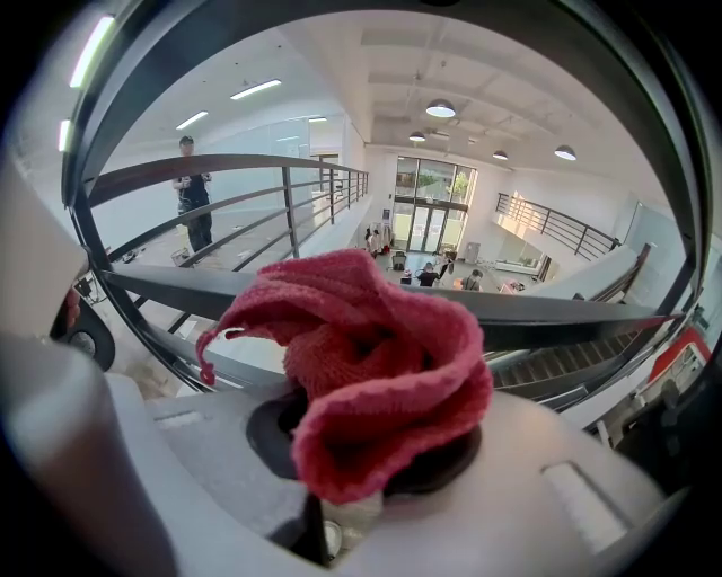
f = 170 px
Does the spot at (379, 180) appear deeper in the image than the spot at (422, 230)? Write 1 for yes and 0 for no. 0
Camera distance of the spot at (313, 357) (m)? Close to 0.08 m.
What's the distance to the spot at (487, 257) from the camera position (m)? Around 7.19 m.
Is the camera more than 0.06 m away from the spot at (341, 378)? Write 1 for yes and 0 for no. 1
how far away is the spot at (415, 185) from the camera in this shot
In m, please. Maybe 6.14 m.
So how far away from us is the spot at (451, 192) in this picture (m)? 6.14 m from the camera.
